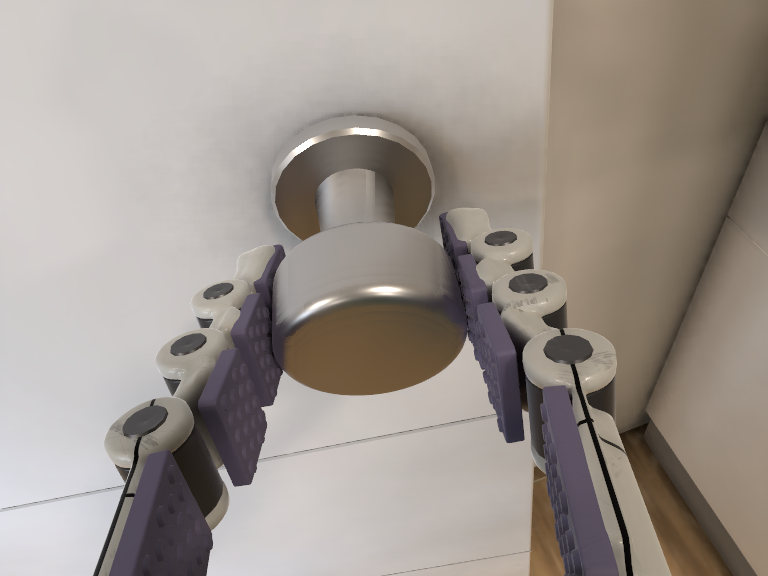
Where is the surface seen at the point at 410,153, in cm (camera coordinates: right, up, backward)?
(0.7, 3.8, -15.6)

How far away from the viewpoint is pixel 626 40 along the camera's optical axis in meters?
0.41

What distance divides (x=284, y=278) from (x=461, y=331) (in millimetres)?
44

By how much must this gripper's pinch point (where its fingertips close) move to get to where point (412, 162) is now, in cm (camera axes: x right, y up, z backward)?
(1.3, 3.7, -0.9)

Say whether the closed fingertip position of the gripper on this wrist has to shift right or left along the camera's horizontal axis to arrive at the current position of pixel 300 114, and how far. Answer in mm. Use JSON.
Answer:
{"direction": "left", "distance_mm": 18}

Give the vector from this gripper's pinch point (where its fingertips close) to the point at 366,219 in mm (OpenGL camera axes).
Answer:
(0, 19, 1)

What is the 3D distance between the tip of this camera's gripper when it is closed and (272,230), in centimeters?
5.2

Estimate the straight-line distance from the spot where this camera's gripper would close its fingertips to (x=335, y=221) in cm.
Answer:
2.1

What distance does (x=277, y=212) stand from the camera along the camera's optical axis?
0.17 meters

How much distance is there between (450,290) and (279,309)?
1.56 inches

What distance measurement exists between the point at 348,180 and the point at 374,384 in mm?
57

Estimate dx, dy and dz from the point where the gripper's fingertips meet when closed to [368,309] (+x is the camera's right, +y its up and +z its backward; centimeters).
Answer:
(0.1, -0.4, 3.1)

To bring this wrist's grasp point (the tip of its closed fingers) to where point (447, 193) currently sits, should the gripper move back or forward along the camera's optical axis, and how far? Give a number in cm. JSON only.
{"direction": "forward", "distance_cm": 3.1}

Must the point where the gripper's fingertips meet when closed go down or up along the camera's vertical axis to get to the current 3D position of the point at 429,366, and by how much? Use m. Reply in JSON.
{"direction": "down", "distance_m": 0.019}

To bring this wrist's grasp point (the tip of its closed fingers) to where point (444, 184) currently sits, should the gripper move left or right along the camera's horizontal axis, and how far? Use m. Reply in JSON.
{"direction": "right", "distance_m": 0.024}

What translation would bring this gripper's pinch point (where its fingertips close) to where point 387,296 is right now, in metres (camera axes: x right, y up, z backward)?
(0.005, -0.001, 0.032)

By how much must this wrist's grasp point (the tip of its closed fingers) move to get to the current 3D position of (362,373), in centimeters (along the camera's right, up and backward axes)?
(-0.1, -2.1, 0.9)

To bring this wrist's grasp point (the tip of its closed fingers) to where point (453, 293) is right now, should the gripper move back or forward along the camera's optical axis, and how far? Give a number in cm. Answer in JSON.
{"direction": "back", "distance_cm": 2.1}

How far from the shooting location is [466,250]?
0.458ft

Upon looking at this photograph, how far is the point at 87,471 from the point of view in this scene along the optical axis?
12.67 inches
